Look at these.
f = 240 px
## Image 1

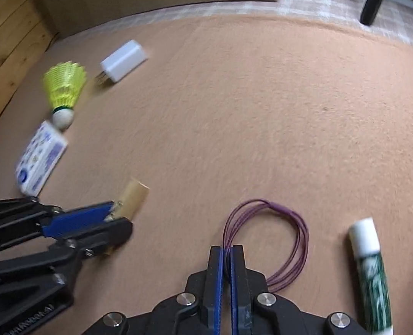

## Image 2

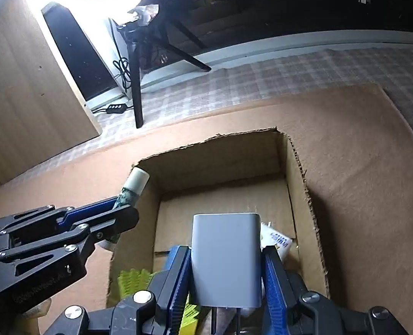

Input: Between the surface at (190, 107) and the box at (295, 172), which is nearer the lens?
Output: The box at (295, 172), by the look of it.
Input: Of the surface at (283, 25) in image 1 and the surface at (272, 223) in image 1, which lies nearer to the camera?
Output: That would be the surface at (272, 223) in image 1.
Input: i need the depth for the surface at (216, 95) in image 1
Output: 7.4 inches from the camera.
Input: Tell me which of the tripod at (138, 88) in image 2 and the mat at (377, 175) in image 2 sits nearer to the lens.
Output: That's the mat.
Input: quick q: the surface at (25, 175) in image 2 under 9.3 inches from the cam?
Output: no
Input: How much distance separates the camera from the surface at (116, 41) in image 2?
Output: The surface at (116, 41) in image 2 sits about 17.2 inches away.
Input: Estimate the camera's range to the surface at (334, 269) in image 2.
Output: Somewhere near 6.9 inches.
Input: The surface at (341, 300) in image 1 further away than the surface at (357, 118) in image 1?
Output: no
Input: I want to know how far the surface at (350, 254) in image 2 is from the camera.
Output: I'd estimate 7.0 inches.
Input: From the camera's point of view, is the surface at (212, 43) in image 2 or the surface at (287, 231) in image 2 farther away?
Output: The surface at (212, 43) in image 2 is further away.
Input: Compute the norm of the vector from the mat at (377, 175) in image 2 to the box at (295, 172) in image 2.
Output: Estimated: 4.6 inches.
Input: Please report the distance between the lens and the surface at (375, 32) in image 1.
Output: Roughly 6.8 inches.
